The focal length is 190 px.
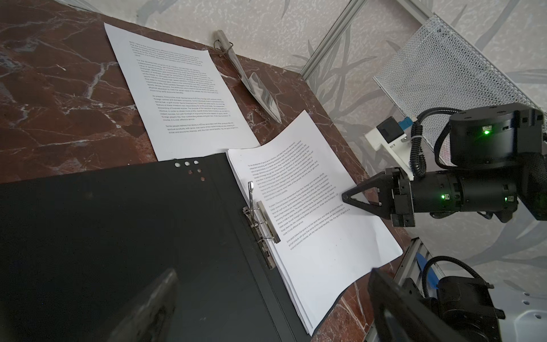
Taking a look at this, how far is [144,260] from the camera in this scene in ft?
0.711

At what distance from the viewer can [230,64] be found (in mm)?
533

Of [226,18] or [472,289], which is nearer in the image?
[472,289]

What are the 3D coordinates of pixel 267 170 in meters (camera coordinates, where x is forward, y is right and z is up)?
(0.393, -0.009, 0.000)

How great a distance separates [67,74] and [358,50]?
30.97 inches

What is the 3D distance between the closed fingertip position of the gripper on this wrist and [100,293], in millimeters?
200

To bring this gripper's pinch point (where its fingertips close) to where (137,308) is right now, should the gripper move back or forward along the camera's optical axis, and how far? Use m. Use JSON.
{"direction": "back", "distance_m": 0.025}

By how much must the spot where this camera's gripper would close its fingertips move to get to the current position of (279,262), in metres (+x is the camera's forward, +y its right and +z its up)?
(0.210, 0.011, -0.086)

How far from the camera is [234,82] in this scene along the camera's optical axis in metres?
0.500

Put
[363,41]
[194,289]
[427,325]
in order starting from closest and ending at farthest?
[427,325]
[194,289]
[363,41]

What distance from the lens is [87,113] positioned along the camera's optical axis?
0.264 metres

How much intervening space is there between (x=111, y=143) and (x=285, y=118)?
403 millimetres

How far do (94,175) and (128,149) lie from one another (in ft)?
0.174

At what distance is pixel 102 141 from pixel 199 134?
136mm

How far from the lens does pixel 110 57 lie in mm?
331

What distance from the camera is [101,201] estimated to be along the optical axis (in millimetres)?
223

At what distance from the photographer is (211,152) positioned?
13.60 inches

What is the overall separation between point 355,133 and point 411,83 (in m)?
0.217

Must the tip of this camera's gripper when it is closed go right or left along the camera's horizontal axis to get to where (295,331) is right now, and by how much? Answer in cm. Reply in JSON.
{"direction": "right", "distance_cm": 3.2}

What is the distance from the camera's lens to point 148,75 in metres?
0.354

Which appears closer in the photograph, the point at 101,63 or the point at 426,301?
the point at 101,63

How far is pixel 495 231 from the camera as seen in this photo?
0.514 metres

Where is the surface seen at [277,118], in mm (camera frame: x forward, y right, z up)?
(502, 12, 126)

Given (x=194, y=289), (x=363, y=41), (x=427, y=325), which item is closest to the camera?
(x=427, y=325)

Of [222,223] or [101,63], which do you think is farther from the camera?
[101,63]

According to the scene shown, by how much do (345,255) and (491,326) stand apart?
0.220 metres

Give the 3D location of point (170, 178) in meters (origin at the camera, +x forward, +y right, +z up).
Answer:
(0.280, -0.149, -0.011)
